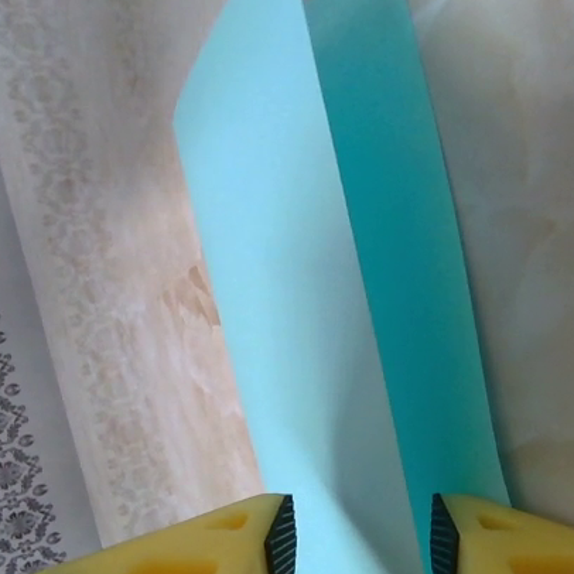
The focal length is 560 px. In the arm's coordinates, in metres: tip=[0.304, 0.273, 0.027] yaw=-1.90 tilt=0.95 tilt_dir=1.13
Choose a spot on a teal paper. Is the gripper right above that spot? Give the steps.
Teal paper: at (270, 184)
Where the gripper would land: (402, 500)
Error right in the picture ≈ -0.046 m
Error up in the picture ≈ 0.050 m
Picture right, in the arm's axes = (cos(yaw), sin(yaw)) = (cos(-1.90), sin(-1.90)) = (-0.323, -0.946)
Picture up, in the arm's axes = (-sin(yaw), cos(yaw)) = (0.946, -0.323)
Move = error right * picture right + error up * picture up = -0.046 * (-0.323, -0.946) + 0.050 * (0.946, -0.323) = (0.062, 0.027) m
New position = tip + move = (0.304, 0.273) + (0.062, 0.027) = (0.366, 0.300) m
Distance to move = sqrt(0.062^2 + 0.027^2) = 0.068 m
Lined up (within 0.02 m)? 0.068 >= 0.02, so no
